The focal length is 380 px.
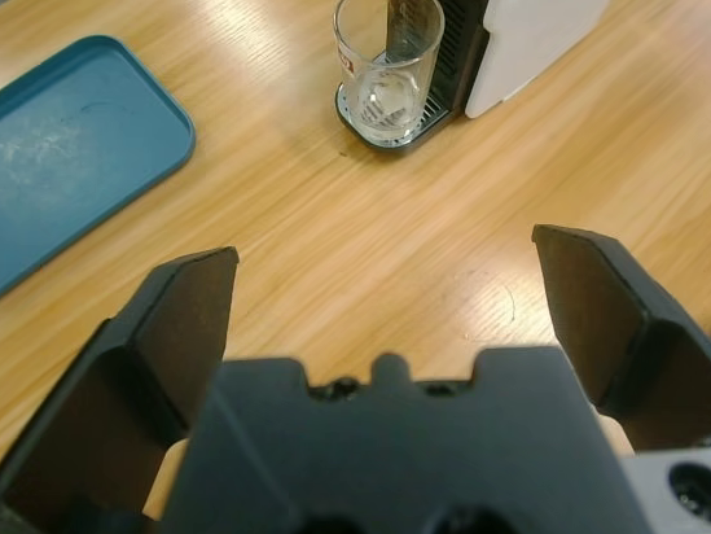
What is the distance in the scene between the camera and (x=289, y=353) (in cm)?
30.3

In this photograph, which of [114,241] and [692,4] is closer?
[114,241]

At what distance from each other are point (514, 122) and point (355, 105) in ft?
0.529

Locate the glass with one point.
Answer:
(387, 60)

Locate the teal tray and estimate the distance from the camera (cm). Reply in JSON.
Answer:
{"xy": [55, 161], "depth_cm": 35.0}

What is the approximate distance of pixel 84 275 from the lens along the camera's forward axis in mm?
323

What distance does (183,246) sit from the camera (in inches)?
12.93

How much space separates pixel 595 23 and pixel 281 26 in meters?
0.309

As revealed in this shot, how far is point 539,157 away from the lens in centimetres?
34.5

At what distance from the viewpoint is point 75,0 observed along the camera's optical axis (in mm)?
404

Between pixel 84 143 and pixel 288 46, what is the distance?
0.205m

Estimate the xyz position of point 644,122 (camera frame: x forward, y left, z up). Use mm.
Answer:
(352, -276, 138)

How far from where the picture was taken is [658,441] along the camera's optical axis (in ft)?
0.231

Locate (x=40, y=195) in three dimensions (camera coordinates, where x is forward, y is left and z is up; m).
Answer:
(0.342, 0.267, 0.061)

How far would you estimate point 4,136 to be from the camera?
0.358 meters

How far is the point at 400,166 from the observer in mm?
346

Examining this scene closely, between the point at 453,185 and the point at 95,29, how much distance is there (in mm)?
383

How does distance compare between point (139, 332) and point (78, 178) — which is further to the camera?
point (78, 178)
